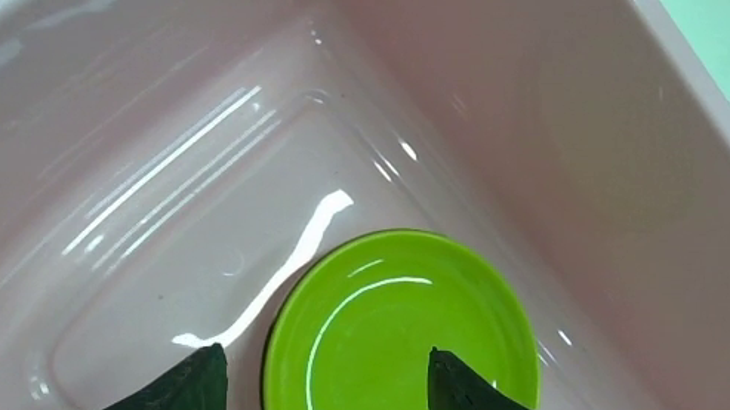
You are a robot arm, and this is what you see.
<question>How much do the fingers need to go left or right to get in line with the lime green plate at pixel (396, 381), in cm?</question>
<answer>2.8 right</answer>
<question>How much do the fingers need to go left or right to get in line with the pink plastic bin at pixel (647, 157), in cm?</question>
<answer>13.6 right</answer>
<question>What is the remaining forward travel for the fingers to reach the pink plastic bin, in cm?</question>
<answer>12.5</answer>
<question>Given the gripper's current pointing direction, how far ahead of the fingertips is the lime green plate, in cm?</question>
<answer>7.6</answer>
